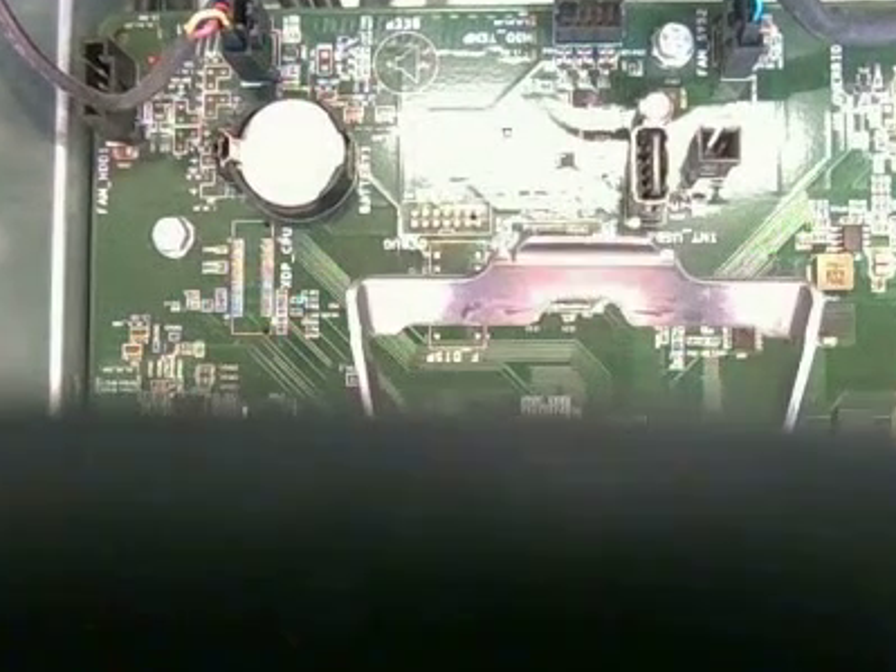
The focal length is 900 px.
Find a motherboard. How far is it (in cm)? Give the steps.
Pixel: (607, 207)
Edges: (666, 418), (688, 5)
Size in pixels = √((688 − 666)² + (418 − 5)²) = 414 px
Physical size ≈ 7.8 cm
Depth = focal length × physical size ÷ size in pixels = 900 × 7.8 ÷ 414 = 17.0 cm
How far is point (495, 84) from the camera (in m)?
0.17
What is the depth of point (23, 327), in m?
0.15
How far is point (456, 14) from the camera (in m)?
0.17
